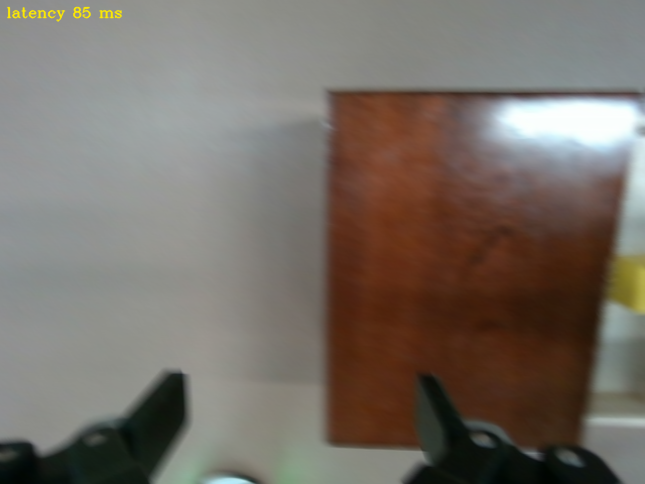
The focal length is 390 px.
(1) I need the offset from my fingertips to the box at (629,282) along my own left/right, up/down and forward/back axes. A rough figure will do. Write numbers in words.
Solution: Thirty-three centimetres right; zero centimetres up; twenty-five centimetres forward.
